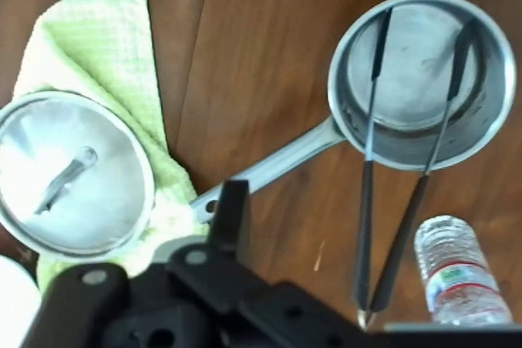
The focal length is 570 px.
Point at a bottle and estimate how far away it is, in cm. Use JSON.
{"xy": [466, 304], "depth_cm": 45.5}
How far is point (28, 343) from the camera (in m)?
0.091
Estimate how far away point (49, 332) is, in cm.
9.2
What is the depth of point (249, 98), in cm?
57.4
